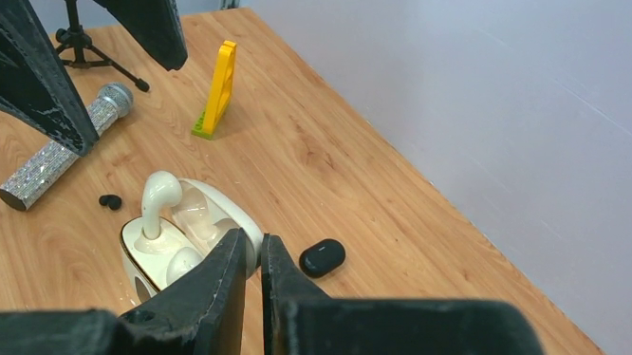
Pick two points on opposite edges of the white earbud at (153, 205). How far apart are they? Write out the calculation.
Physical size ≈ 2.3 cm
Endpoints: (141, 227), (172, 174)
Apparent size = √((172 - 141)² + (227 - 174)²) = 61 px
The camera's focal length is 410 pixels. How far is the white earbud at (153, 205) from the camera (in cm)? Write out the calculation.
Depth = focal length × physical size / apparent size = 410 × 2.3 / 61 = 15.5 cm
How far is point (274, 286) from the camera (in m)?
0.093
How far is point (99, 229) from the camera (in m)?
0.489
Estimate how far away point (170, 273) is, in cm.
14.3
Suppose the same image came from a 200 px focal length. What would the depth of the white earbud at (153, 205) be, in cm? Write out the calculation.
Depth = focal length × physical size / apparent size = 200 × 2.3 / 61 = 7.5 cm
